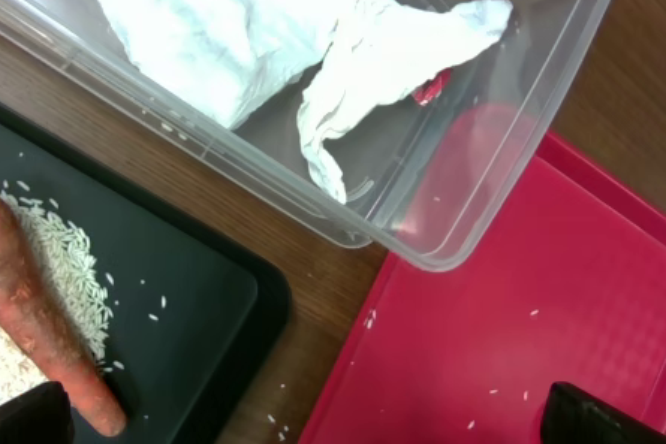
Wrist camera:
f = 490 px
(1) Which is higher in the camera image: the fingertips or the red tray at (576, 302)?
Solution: The red tray at (576, 302).
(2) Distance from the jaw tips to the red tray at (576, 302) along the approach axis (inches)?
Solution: 9.5 inches.
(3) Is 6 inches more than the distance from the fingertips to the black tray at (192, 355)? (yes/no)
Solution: No.
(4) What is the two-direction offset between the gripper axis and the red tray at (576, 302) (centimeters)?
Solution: Right by 20.5 centimeters / down by 13.7 centimeters.
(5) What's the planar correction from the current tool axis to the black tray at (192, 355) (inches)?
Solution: Left by 2.7 inches / down by 4.6 inches.
